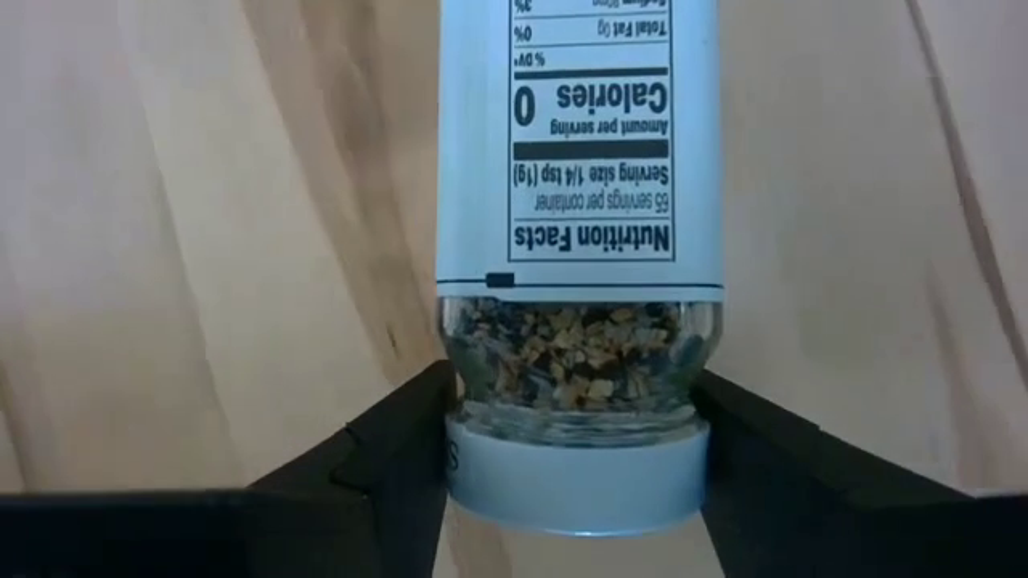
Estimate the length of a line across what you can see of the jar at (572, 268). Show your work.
True size ≈ 4.1 cm
Opposite edges: (437, 268), (722, 268)
Apparent size = 722 - 437 = 285 px
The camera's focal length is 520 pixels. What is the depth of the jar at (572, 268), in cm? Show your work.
Depth = focal length × true size / apparent size = 520 × 4.1 / 285 = 7.5 cm
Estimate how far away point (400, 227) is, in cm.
12.0
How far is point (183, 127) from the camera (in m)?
0.125
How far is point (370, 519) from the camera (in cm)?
6.0
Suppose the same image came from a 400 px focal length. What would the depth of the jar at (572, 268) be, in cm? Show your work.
Depth = focal length × true size / apparent size = 400 × 4.1 / 285 = 5.8 cm
